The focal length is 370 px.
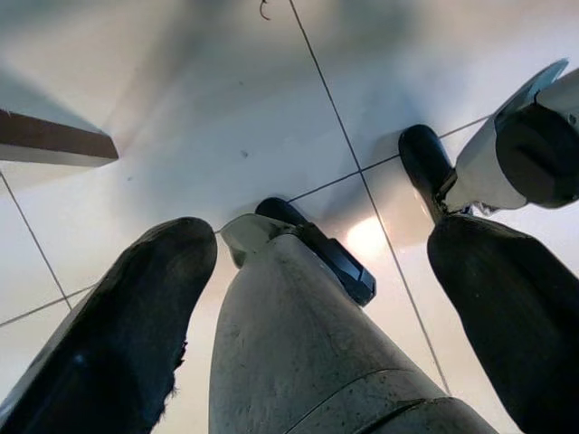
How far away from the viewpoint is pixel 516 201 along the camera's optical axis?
31.8 centimetres

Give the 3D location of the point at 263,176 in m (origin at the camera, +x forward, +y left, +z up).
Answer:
(0.608, 0.048, 0.063)

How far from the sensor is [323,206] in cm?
61.7

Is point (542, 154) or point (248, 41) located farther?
point (248, 41)

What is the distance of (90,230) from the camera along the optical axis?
60.2 cm

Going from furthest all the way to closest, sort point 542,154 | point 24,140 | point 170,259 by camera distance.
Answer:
point 24,140 > point 542,154 > point 170,259

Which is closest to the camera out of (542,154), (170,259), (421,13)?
(170,259)

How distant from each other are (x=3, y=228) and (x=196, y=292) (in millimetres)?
684

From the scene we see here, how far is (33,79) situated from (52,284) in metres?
0.332

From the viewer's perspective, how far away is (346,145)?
604 millimetres

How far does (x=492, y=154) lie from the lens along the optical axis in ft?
1.057

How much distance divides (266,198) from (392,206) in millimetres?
212

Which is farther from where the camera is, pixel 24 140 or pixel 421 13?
pixel 421 13

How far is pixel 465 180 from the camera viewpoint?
40.2cm

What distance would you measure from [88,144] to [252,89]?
0.258 meters

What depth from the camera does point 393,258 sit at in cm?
63.1

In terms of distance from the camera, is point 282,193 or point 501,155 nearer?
point 501,155

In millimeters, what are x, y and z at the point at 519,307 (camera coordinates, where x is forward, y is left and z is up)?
(69, -42, -17)

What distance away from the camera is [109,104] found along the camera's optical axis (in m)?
0.586

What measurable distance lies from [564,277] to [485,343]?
0.023m

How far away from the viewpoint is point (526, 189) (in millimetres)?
285

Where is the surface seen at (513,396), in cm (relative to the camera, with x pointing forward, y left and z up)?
(7.2, -4.3, -3.6)
